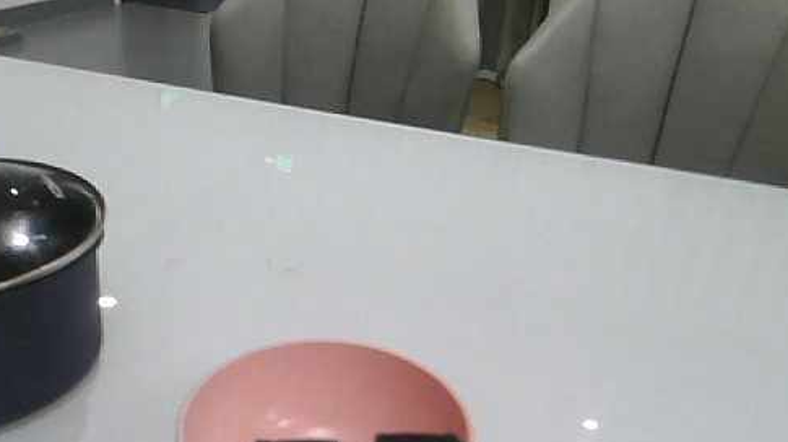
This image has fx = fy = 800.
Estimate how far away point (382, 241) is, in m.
0.675
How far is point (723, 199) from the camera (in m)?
0.803
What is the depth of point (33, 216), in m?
0.457
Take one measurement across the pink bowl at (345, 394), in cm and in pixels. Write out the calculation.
Physical size ≈ 13.4 cm
Edge pixels: (179, 441), (453, 396)
Size in pixels = √((453 − 179)² + (441 − 396)²) = 278 px
